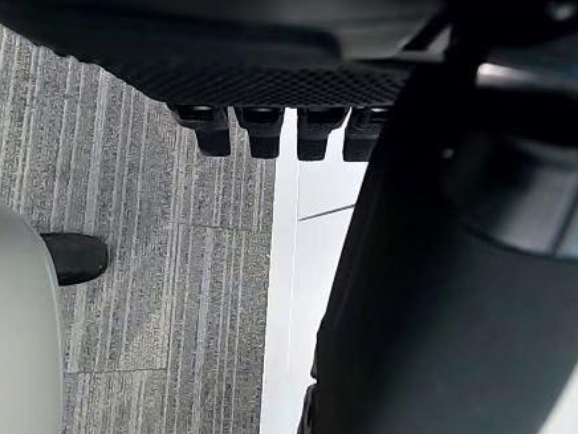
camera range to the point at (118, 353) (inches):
21.2
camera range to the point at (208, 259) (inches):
23.7
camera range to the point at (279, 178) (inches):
25.2
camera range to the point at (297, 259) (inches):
21.9
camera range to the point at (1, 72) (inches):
20.3
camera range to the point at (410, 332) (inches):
2.0
